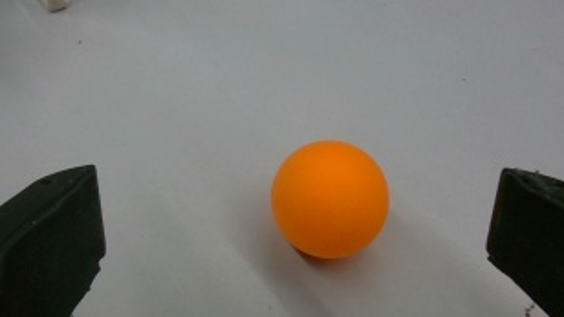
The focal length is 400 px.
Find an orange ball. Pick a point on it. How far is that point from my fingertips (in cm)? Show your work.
Where the fingertips would meet: pixel (292, 178), depth ≈ 11.2 cm
Orange ball: pixel (330, 198), depth ≈ 12.1 cm
Ahead = object depth - fingertip depth = 12.1 - 11.2 = 0.9 cm
Right of the fingertips ≈ 1.2 cm
Down from the fingertips ≈ 0.7 cm
Straight-line distance = √(ahead² + right² + down²) = √(0.9² + 1.2² + 0.7²) = 1.7 cm
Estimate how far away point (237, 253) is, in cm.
14.6
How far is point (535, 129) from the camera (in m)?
0.193
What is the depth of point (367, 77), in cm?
21.2
